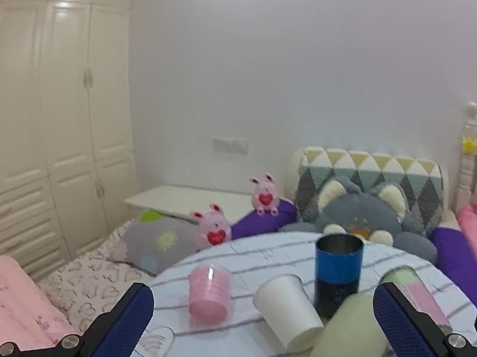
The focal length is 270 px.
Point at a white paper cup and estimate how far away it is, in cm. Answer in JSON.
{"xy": [283, 302], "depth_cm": 30.4}
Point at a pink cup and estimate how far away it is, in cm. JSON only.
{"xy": [211, 281], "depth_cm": 35.0}
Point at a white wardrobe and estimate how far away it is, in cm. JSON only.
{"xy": [64, 160], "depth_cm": 141.6}
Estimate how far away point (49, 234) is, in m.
1.355
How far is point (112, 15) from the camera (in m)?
1.404
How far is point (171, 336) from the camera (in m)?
0.310
